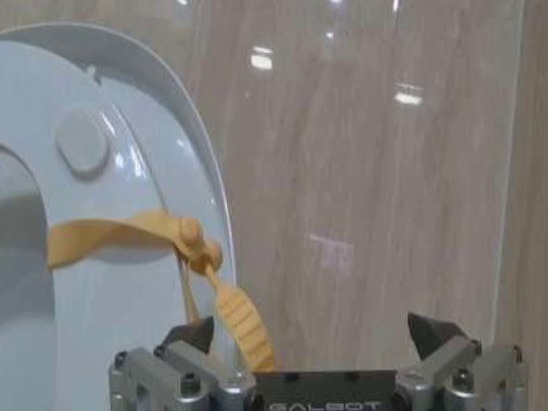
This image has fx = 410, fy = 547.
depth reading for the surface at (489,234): 54 centimetres
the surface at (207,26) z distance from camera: 61 centimetres
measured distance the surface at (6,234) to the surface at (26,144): 8 centimetres
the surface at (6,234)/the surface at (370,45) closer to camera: The surface at (6,234)
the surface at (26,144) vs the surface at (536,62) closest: The surface at (26,144)
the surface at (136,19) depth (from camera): 62 centimetres
